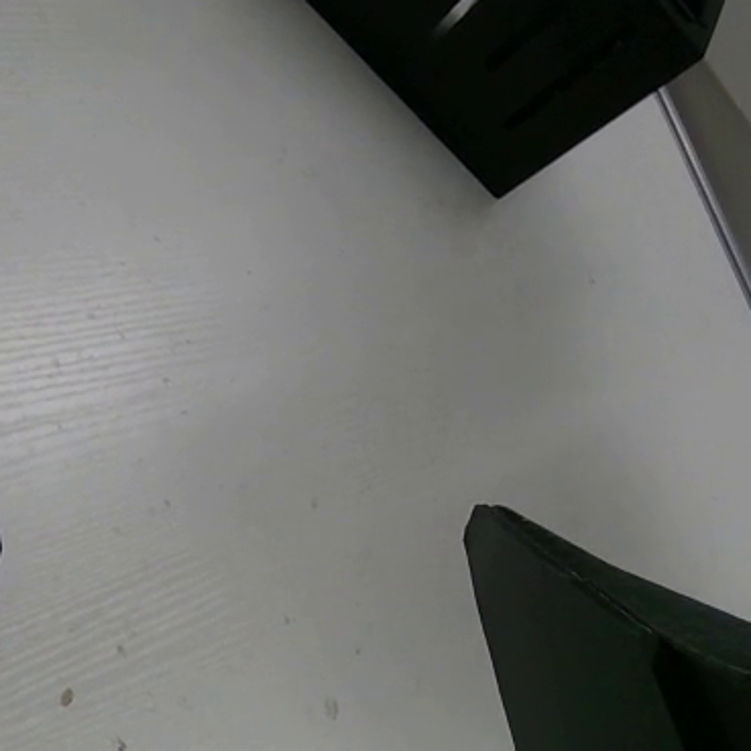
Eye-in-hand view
the black slotted organizer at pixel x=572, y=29 fingertip range - 35.1 cm
